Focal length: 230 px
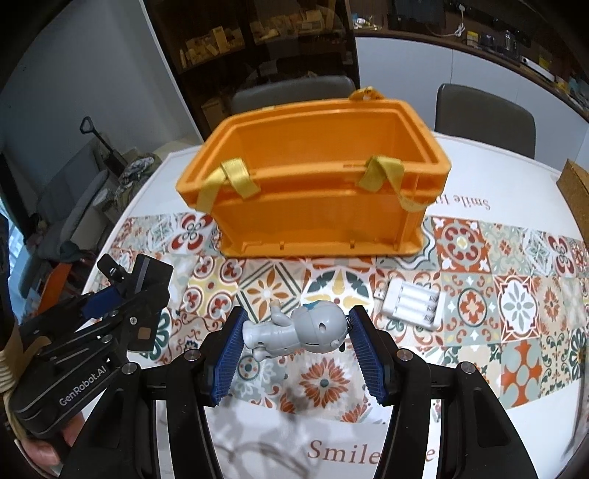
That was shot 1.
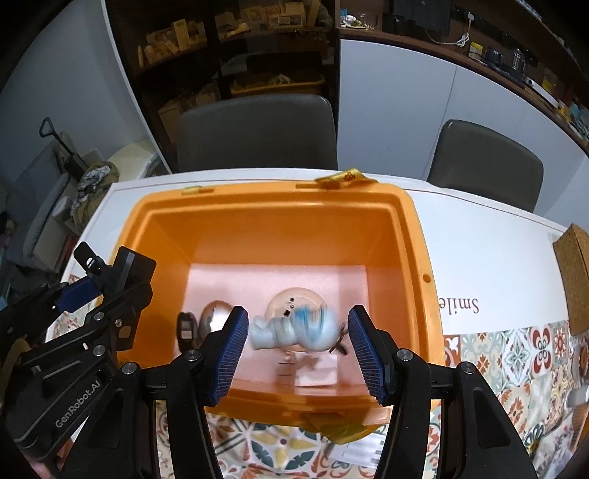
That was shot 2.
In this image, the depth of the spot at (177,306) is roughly 277 mm.
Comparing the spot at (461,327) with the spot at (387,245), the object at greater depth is the spot at (461,327).
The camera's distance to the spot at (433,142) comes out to 687 mm.
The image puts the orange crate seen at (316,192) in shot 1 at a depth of 213 mm.
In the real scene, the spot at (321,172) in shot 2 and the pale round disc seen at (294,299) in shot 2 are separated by 275 mm, point to point.
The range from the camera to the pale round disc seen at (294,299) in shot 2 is 239 mm.
